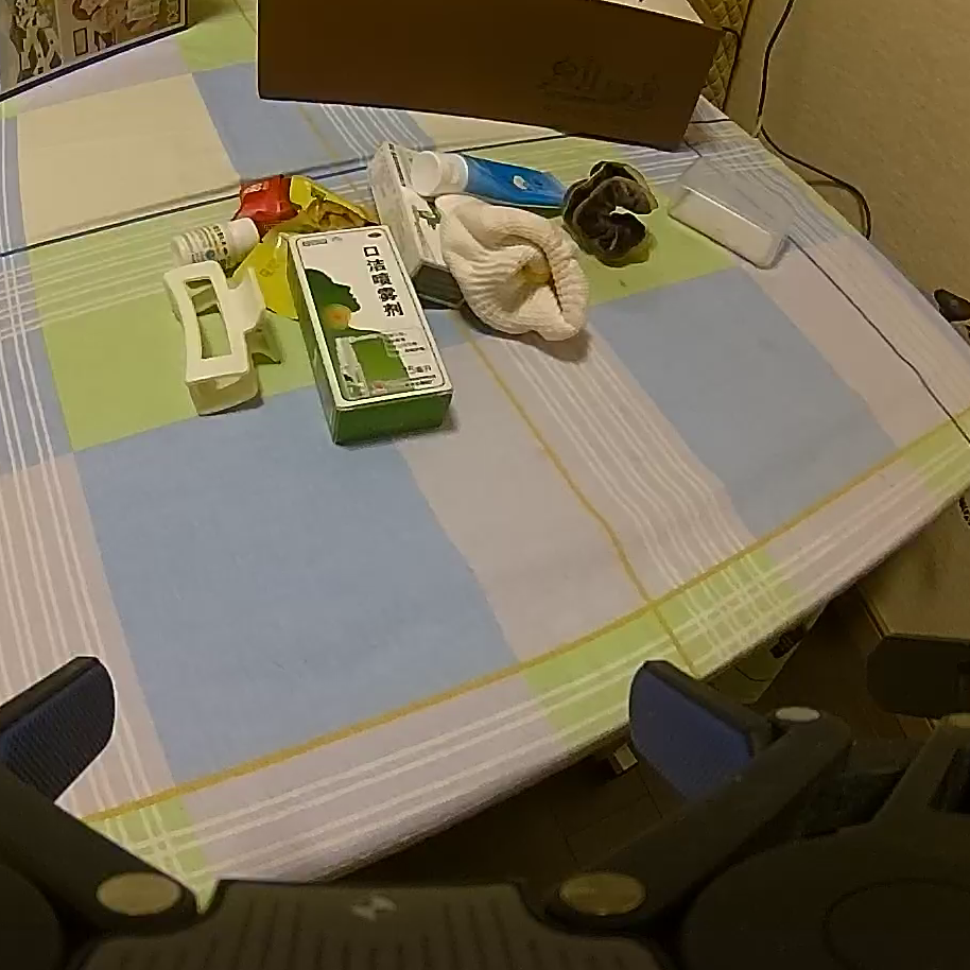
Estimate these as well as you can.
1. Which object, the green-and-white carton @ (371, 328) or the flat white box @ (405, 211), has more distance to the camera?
Farther: the flat white box
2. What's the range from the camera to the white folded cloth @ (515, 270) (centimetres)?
Its depth is about 39.7 cm.
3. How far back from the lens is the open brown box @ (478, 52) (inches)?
Estimated at 20.4 in.
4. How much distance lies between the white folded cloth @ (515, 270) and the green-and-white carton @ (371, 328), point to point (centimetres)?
~8.4 cm
